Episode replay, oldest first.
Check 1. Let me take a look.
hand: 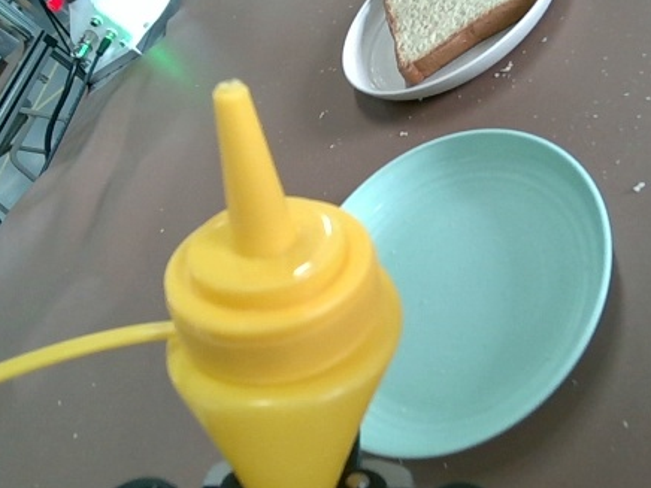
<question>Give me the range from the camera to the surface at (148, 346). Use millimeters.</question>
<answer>Roughly 509 millimetres.</answer>
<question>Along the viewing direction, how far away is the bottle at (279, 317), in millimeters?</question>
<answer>Roughly 89 millimetres.</answer>
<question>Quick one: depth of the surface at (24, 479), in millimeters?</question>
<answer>Roughly 526 millimetres.</answer>
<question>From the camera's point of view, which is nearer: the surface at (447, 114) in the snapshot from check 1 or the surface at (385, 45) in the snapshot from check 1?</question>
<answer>The surface at (447, 114) in the snapshot from check 1.</answer>
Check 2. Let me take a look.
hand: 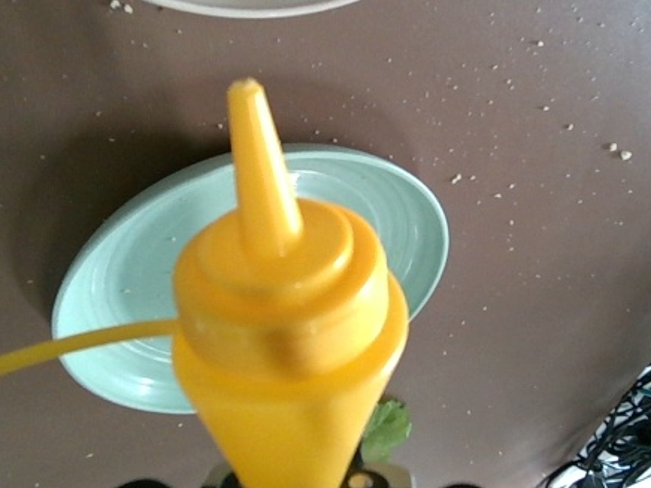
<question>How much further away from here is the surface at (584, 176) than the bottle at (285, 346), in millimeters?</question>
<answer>Roughly 268 millimetres.</answer>
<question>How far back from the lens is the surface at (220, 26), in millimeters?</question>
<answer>Roughly 209 millimetres.</answer>
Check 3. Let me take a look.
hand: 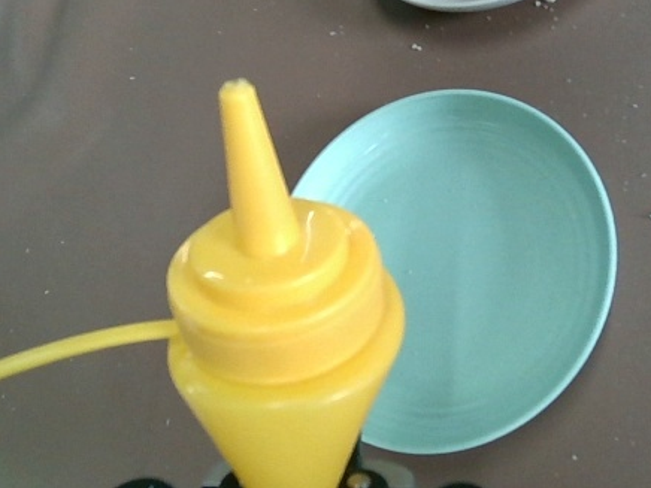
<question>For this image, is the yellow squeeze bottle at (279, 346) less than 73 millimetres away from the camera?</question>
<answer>No.</answer>
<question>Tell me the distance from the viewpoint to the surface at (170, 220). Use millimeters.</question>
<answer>Roughly 462 millimetres.</answer>
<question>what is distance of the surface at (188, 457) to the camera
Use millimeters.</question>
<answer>Roughly 386 millimetres.</answer>
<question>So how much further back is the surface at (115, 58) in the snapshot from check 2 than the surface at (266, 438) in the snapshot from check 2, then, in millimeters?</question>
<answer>Roughly 110 millimetres.</answer>
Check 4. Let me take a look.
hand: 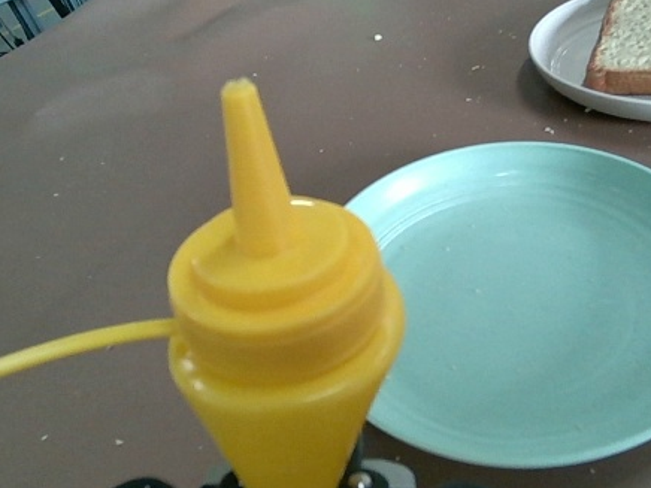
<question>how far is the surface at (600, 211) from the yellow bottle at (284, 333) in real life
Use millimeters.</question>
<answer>Roughly 265 millimetres.</answer>
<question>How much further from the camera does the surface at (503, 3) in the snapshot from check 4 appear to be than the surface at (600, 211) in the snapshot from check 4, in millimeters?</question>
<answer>Roughly 246 millimetres.</answer>
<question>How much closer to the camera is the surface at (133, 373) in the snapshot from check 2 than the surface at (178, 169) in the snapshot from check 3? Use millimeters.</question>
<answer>157 millimetres.</answer>
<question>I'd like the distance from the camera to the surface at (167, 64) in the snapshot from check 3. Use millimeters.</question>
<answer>Roughly 523 millimetres.</answer>
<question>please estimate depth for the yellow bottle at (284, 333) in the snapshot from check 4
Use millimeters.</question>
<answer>Roughly 85 millimetres.</answer>
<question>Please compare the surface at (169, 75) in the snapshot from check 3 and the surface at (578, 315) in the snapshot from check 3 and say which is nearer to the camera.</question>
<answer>The surface at (578, 315) in the snapshot from check 3.</answer>
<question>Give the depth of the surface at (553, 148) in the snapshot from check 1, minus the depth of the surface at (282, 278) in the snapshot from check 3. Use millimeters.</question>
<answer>213 millimetres.</answer>
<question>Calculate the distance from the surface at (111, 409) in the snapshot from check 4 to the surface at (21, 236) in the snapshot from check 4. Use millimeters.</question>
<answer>Roughly 202 millimetres.</answer>
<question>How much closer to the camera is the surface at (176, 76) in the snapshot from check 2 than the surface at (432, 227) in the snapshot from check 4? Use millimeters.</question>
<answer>109 millimetres.</answer>
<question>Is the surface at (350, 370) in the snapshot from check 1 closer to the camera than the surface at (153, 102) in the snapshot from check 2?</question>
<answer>Yes.</answer>
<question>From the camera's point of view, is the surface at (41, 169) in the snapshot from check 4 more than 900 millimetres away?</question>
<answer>No.</answer>
